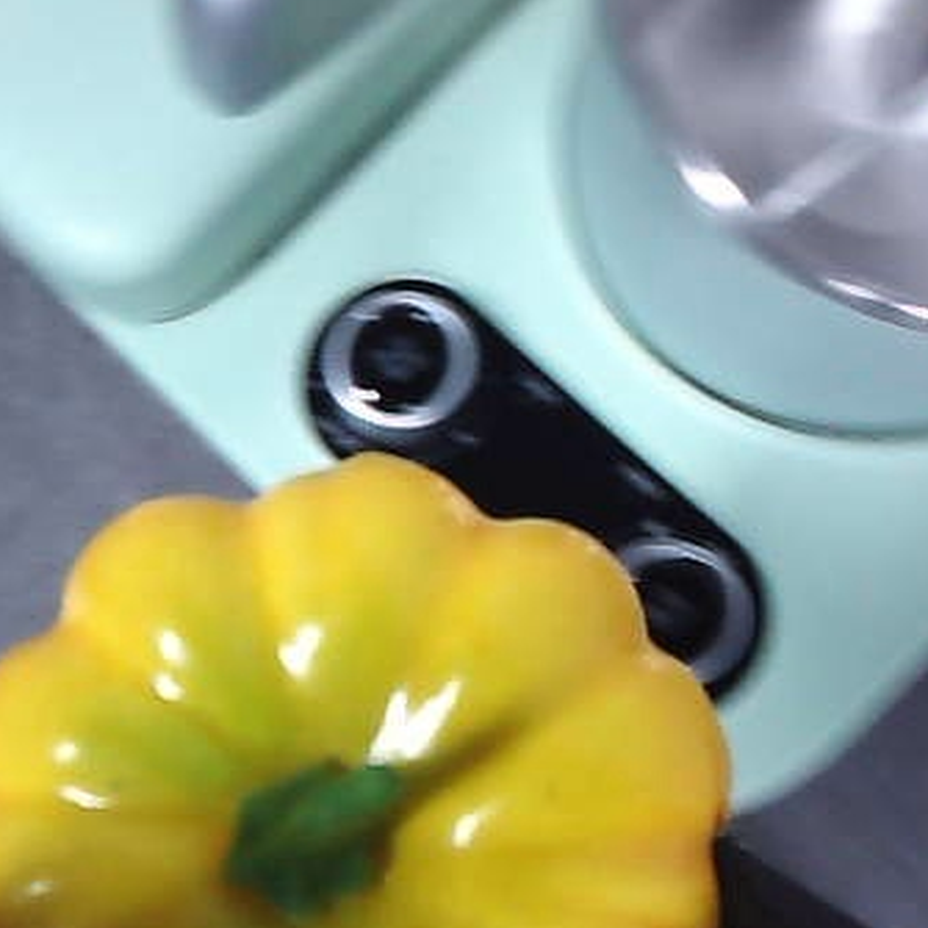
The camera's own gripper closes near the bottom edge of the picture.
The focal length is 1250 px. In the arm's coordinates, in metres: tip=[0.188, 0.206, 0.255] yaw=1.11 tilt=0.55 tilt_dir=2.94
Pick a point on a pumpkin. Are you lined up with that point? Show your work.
Pumpkin: pixel (331, 851)
Going straight down, the gripper lands at: (328, 888)
Error right in the picture ≈ 0.002 m
Error up in the picture ≈ 0.004 m
Picture right, in the arm's axes = (cos(yaw), sin(yaw)) = (cos(1.11), sin(1.11)) = (0.445, 0.896)
Picture up, in the arm's axes = (-sin(yaw), cos(yaw)) = (-0.896, 0.445)
Move = error right × picture right + error up × picture up = 0.002 × (0.445, 0.896) + 0.004 × (-0.896, 0.445) = (-0.003, 0.004) m
Target = tip + move = (0.188, 0.206) + (-0.003, 0.004) = (0.185, 0.210) m
Length of the move = √((-0.003)² + 0.004²) = 0.005 m
Lined up (within 0.02 m)? 0.005 < 0.02, so yes
